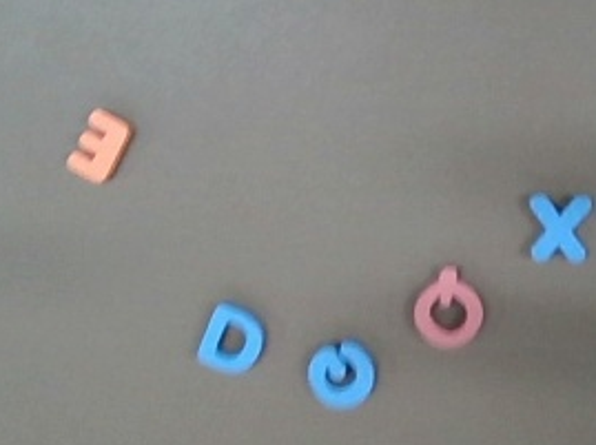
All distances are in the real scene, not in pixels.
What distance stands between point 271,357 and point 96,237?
4.16 inches

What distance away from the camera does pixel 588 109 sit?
39.6cm

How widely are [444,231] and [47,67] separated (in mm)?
210

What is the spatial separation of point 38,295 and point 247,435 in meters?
0.13

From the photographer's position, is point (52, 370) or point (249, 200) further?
point (52, 370)

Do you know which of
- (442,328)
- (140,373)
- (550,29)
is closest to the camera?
(550,29)

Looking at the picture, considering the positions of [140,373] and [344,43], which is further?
[140,373]

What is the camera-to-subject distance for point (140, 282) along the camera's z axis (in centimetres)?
44.1

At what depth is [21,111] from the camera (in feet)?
1.43

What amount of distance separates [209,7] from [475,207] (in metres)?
0.16

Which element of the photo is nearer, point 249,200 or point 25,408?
point 249,200

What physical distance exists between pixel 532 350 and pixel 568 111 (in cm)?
11.9

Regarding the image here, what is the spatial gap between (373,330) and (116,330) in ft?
0.43

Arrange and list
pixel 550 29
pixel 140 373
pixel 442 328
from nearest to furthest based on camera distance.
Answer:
pixel 550 29
pixel 442 328
pixel 140 373

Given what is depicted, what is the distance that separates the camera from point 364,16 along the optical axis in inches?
15.90

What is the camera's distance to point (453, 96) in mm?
404

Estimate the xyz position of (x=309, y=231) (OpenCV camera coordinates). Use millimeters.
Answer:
(6, 4, 425)

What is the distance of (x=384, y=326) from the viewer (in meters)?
0.43

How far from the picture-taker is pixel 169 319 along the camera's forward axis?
17.41 inches

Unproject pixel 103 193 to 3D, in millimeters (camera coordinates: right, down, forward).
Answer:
(-95, -15, 436)

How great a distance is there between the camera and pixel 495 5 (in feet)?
1.29

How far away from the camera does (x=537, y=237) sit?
0.41 meters

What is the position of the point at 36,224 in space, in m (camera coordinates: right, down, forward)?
(-0.129, 0.000, 0.444)
